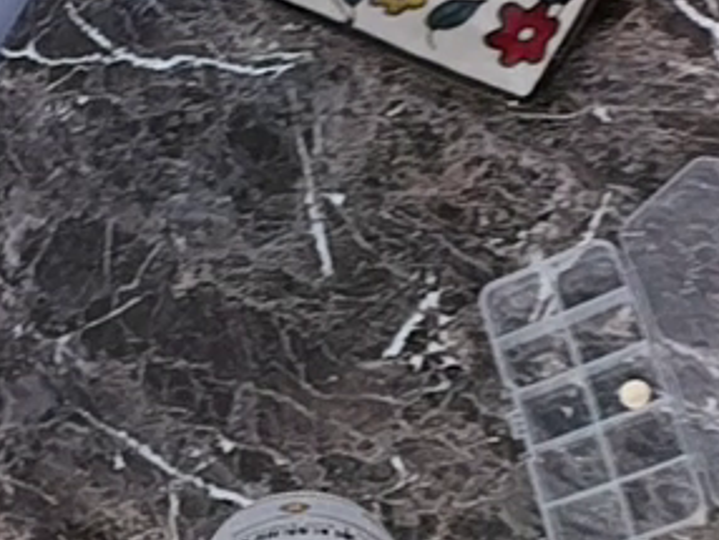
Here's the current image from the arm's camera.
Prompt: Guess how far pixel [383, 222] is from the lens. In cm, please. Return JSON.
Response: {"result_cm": 43.1}

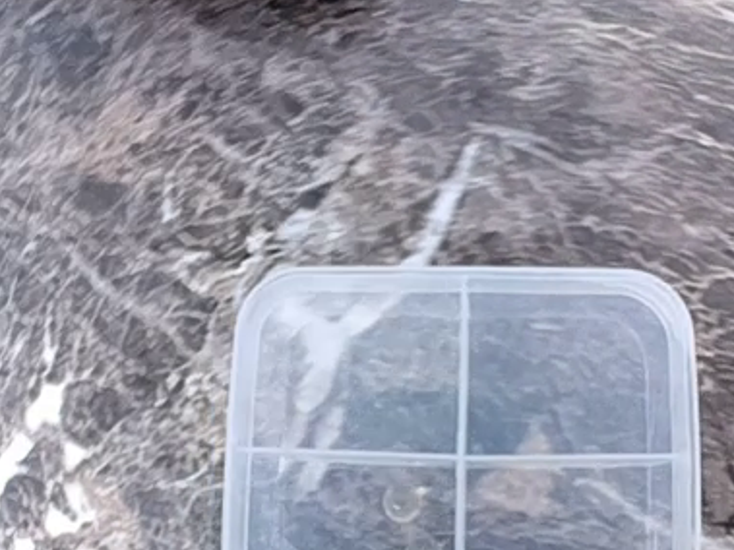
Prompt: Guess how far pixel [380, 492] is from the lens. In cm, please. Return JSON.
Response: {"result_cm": 10.2}

